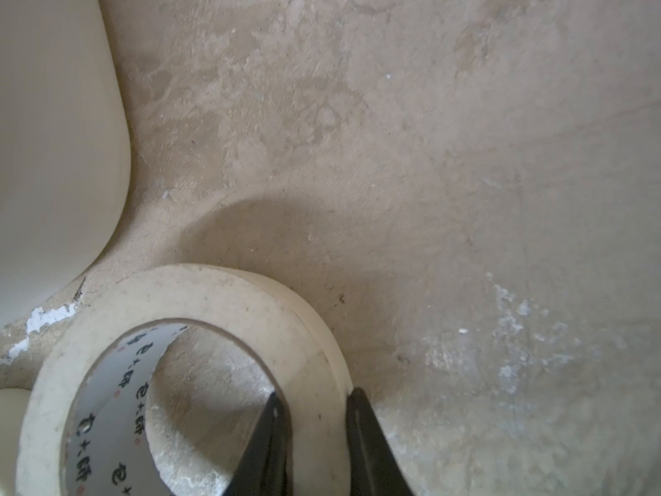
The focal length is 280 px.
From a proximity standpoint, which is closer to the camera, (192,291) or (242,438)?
(192,291)

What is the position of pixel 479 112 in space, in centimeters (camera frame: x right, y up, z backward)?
(6.6, 5.6, -12.8)

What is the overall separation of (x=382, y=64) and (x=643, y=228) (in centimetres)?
12.8

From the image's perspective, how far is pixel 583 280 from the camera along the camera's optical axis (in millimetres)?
124

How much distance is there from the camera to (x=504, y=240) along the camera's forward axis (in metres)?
0.127

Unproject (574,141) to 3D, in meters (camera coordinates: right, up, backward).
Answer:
(0.104, 0.042, -0.125)

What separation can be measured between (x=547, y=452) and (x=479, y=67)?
160mm

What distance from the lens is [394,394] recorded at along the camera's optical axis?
5.17 inches

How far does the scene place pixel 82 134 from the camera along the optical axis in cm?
10.2

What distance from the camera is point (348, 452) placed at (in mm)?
81

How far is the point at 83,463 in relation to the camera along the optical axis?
0.094m

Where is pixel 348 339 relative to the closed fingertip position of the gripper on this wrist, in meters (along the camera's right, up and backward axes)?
(0.013, 0.010, -0.038)

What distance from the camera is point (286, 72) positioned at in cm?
13.7

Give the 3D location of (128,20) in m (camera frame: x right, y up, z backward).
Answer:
(-0.108, 0.114, -0.143)

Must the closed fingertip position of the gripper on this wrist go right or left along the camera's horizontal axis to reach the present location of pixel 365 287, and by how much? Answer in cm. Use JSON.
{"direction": "right", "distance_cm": 2.1}

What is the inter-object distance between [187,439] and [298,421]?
96 mm

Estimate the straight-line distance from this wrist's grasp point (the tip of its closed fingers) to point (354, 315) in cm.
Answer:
4.6

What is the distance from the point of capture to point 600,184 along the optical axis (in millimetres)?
124

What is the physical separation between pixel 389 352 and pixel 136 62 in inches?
7.48

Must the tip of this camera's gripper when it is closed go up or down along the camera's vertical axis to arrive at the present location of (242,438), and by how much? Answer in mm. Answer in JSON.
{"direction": "down", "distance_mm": 38}

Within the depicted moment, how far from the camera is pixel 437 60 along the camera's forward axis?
0.130 meters

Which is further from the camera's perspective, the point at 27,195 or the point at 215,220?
the point at 215,220

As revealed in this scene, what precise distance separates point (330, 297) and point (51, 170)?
0.117 m

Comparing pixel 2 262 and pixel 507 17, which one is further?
pixel 507 17

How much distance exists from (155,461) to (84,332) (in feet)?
0.298
